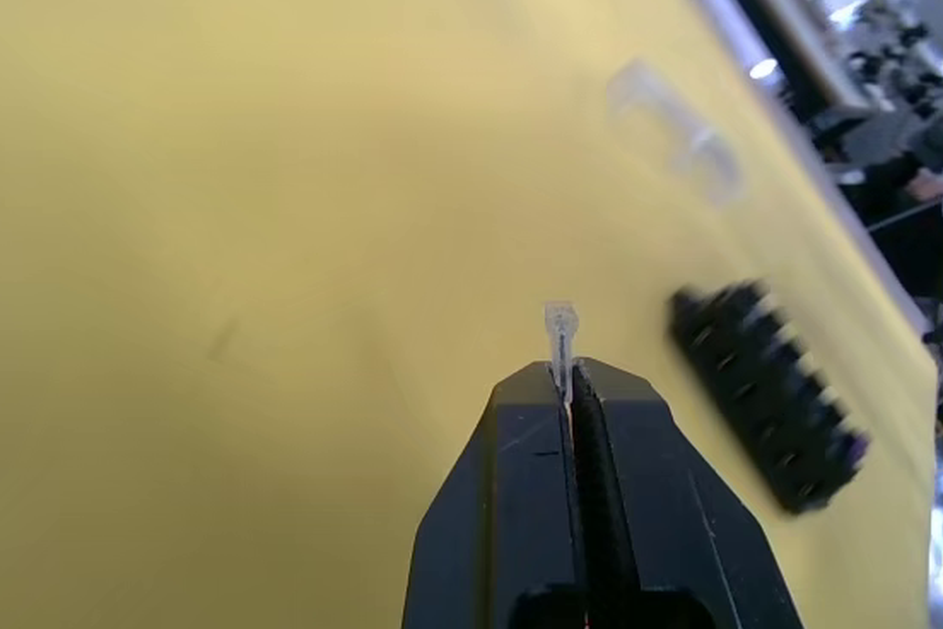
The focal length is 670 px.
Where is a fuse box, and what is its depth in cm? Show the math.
Pixel: (764, 417)
Edge pixels: (706, 294), (836, 491)
Size in pixels = √((836 - 706)² + (491 - 294)²) = 236 px
Real size ≈ 9.3 cm
Depth = focal length × real size / size in pixels = 670 × 9.3 / 236 = 26.4 cm
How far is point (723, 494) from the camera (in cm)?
6.6
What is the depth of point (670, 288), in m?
0.289
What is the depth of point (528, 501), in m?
0.064
